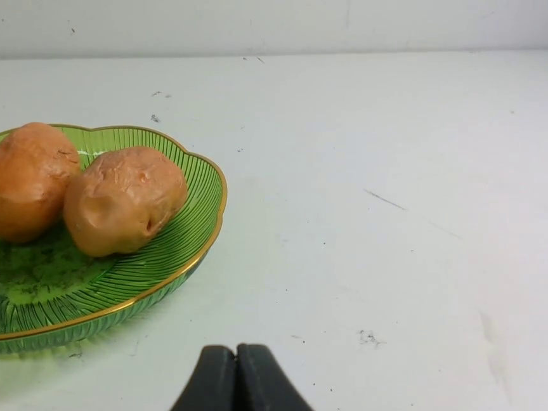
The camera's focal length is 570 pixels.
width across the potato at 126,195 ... 9 centimeters
